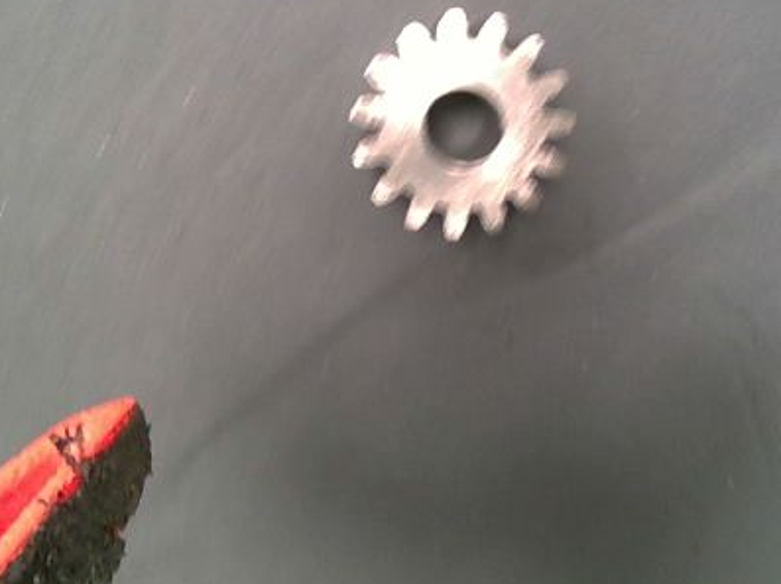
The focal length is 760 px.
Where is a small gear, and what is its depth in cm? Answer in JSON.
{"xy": [455, 63], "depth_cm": 13.5}
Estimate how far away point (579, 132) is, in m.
0.159
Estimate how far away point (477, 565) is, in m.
0.179
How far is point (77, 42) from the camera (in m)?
0.148
